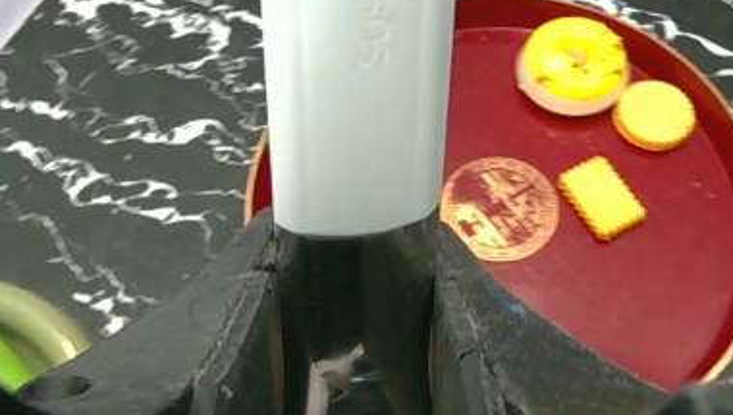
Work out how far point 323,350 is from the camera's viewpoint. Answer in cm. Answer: 11.3 centimeters
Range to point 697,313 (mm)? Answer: 471 millimeters
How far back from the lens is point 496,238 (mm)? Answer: 502 millimeters
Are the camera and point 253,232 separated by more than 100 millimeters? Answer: yes
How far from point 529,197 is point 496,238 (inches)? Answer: 1.3 inches
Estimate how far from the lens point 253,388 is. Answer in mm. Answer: 94 millimeters
